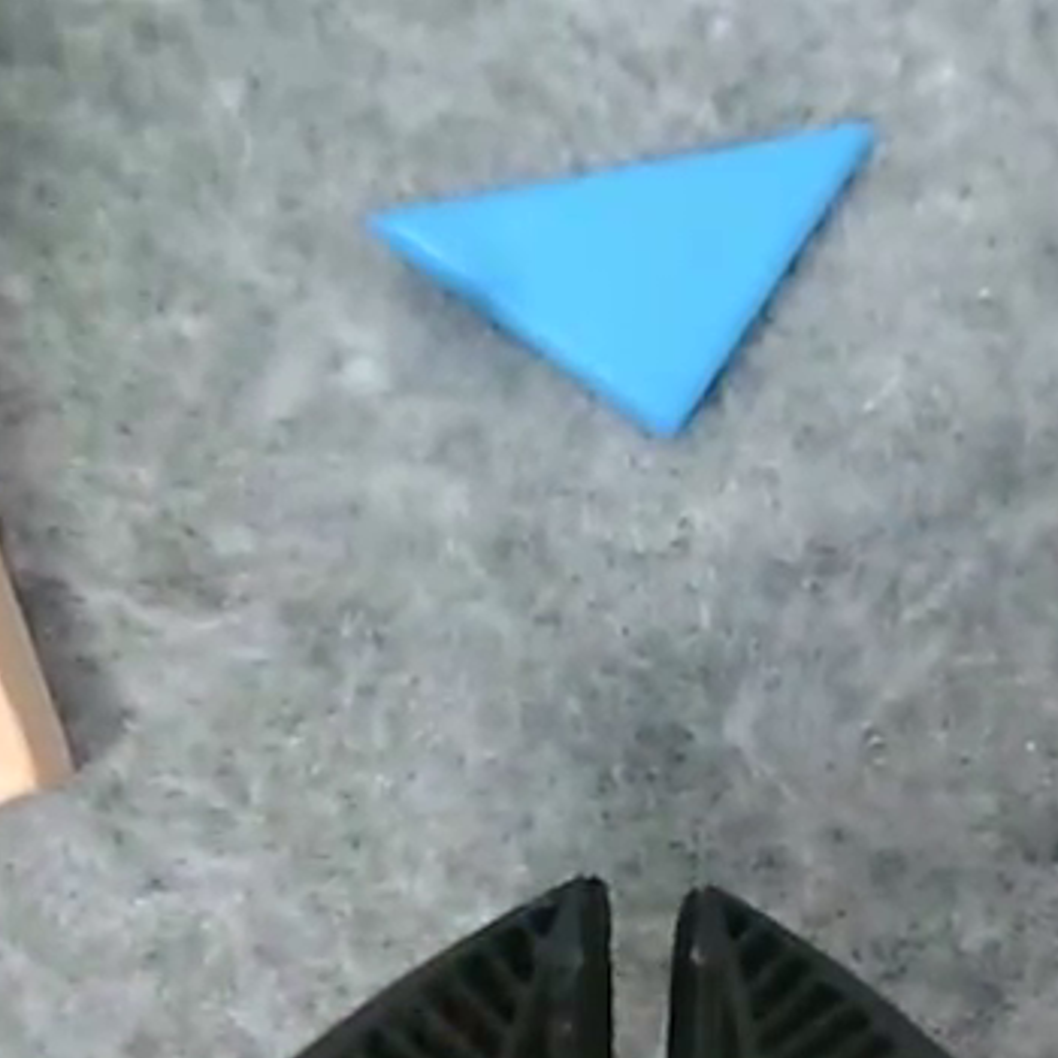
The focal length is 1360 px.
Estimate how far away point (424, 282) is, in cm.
13.4
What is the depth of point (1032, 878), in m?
0.14
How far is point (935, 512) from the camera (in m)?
0.14
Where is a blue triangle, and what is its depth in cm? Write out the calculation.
Pixel: (636, 258)
Endpoints: (619, 166), (670, 434)
Apparent size = √((670 − 619)² + (434 − 166)²) = 273 px
True size ≈ 2.5 cm
Distance from the camera = focal length × true size / apparent size = 1360 × 2.5 / 273 = 12.5 cm
